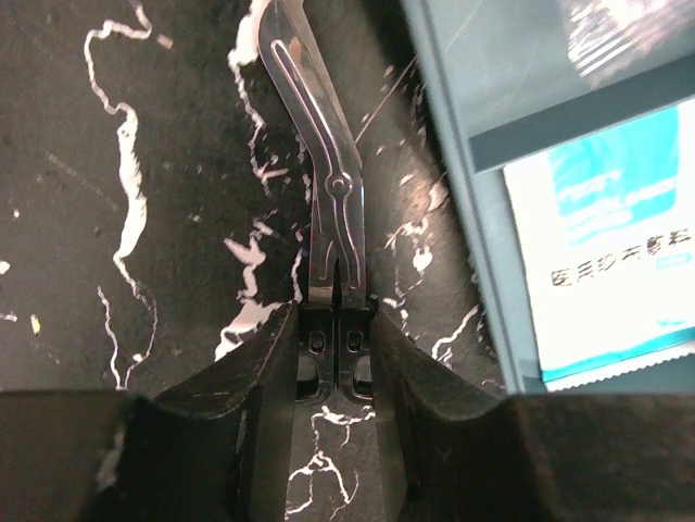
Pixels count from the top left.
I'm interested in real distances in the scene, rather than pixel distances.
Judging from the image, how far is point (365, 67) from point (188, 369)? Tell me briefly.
Approximately 12.4 centimeters.

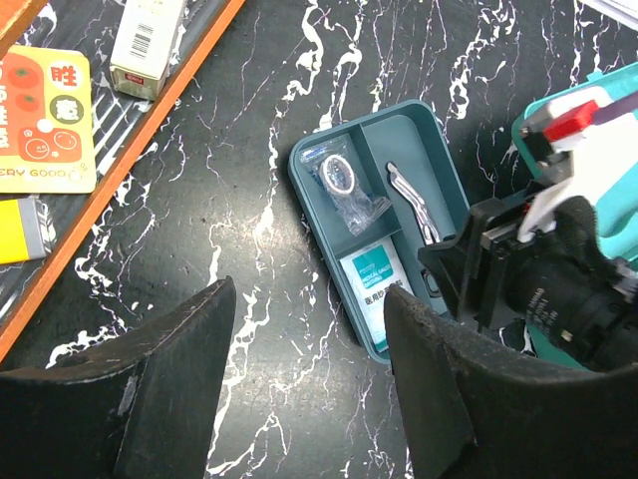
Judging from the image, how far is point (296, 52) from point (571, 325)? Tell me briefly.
Approximately 31.0 centimeters.

